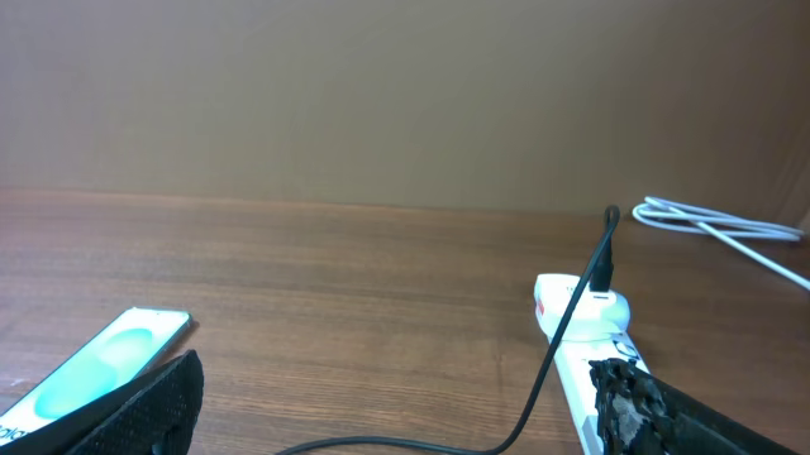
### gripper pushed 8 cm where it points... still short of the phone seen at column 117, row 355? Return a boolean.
True

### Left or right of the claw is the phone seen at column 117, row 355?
left

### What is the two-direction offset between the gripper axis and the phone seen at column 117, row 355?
23.6 cm left and 16.6 cm down

